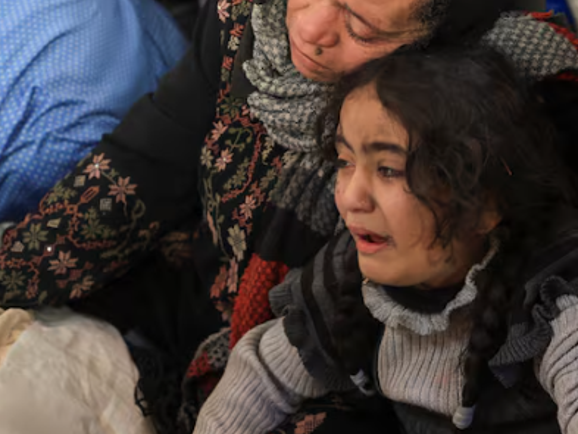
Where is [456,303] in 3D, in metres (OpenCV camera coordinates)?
(0.16, 0.08, 0.97)

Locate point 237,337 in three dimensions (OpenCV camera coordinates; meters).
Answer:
(-0.07, 0.15, 1.28)

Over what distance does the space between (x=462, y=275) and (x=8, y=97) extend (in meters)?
0.68

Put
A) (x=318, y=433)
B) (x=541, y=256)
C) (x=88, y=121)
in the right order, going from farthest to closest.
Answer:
1. (x=88, y=121)
2. (x=318, y=433)
3. (x=541, y=256)

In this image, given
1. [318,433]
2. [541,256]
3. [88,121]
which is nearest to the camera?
[541,256]

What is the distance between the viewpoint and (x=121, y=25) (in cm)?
146

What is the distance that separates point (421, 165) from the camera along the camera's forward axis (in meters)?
0.91

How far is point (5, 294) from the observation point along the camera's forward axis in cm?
134

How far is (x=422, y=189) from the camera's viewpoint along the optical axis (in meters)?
0.91

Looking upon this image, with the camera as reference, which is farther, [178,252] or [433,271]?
[178,252]

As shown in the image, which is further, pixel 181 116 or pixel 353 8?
pixel 181 116

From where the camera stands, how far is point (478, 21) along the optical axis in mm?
1052

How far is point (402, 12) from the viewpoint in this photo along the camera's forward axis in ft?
3.29

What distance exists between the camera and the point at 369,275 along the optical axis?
974 mm

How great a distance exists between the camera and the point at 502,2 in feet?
3.53

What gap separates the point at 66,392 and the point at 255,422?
0.23 meters

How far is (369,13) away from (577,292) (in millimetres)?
334

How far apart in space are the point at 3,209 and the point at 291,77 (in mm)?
514

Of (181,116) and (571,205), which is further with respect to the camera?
(181,116)

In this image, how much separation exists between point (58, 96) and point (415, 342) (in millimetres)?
616

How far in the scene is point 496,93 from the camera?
38.4 inches

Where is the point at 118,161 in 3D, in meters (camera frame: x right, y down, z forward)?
(-0.22, -0.07, 1.33)
